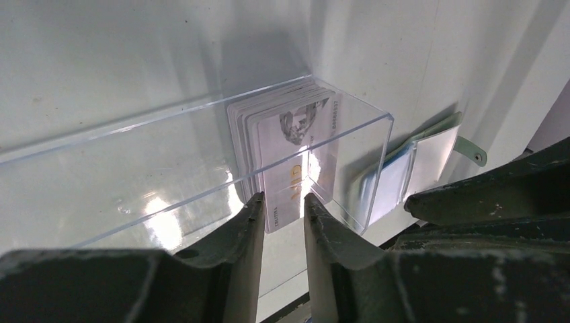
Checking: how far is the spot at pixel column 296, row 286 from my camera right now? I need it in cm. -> Around 33.3 cm
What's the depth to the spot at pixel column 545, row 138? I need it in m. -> Around 0.594 m
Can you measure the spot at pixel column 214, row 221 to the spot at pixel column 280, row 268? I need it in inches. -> Around 4.6 in
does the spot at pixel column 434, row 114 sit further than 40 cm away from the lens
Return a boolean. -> False
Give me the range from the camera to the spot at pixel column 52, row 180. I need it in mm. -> Around 128 mm
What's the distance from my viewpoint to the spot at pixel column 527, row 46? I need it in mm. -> Around 327 mm
